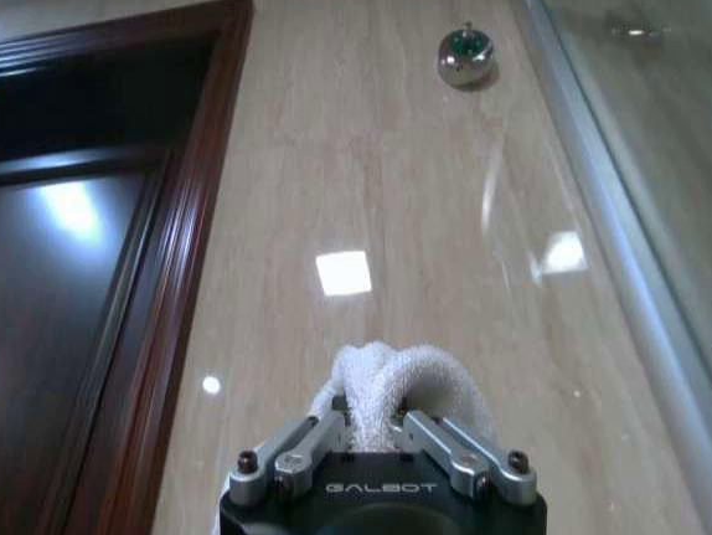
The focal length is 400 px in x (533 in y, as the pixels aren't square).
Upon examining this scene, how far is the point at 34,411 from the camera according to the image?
49.4 cm

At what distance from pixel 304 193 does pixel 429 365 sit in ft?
1.092

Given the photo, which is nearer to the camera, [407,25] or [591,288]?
[591,288]

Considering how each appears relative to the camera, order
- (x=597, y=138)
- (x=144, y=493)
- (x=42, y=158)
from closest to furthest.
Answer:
(x=144, y=493)
(x=597, y=138)
(x=42, y=158)

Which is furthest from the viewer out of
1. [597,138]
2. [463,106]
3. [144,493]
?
[463,106]

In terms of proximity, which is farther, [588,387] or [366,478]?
[588,387]

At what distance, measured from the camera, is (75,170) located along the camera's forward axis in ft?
2.178

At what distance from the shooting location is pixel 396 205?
460 millimetres

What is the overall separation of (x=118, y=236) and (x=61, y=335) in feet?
0.434

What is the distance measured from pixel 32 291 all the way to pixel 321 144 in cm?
45.5

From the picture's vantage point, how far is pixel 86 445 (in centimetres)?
46.9

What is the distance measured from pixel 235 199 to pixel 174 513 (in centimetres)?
27.2

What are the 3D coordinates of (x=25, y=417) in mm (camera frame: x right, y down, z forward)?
(-414, 141, 490)

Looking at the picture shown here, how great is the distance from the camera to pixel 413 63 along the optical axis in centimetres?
55.9

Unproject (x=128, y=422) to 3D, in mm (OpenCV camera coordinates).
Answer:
(-209, 107, 362)

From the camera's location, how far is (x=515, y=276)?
0.400m

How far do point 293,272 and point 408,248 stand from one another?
12.6 centimetres

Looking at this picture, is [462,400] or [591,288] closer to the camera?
[462,400]

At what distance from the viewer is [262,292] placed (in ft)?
1.408

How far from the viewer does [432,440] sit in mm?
149

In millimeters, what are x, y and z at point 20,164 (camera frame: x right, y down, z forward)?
(-574, -132, 674)

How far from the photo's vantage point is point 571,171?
1.454 ft

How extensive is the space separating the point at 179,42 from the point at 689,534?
0.698 metres
